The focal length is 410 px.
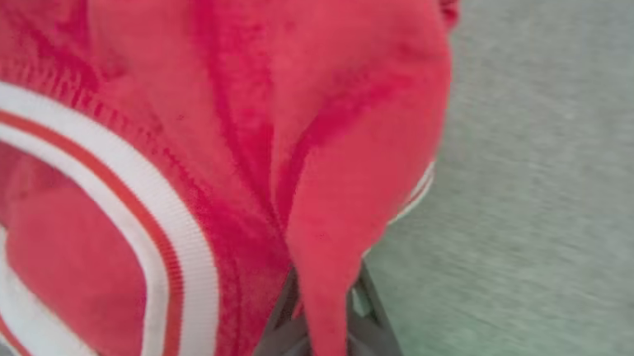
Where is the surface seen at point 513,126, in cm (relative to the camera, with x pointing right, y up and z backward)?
(6.5, 1.7, -13.6)

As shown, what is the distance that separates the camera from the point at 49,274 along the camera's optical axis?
4.40 inches

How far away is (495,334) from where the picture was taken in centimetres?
11.2

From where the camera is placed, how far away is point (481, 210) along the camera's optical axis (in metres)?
0.125

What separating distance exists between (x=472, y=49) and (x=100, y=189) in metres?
0.132

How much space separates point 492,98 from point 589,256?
0.059 meters

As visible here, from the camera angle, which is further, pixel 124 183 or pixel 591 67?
pixel 591 67

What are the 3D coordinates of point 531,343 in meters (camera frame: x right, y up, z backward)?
(0.059, -0.046, -0.110)

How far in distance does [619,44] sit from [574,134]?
0.160ft

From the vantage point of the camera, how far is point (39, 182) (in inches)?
4.71

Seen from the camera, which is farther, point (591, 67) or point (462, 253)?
point (591, 67)

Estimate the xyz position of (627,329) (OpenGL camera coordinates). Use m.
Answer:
(0.087, -0.042, -0.110)

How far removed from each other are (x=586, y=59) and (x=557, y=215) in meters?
0.065

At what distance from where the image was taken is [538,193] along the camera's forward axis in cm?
12.6

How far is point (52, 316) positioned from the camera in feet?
0.363

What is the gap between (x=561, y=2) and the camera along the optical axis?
161mm

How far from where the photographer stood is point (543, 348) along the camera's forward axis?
0.110 metres

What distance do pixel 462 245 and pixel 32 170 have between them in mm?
131

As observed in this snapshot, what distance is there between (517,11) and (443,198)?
0.086 m

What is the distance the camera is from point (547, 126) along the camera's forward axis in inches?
5.34

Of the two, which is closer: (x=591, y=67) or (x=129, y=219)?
(x=129, y=219)
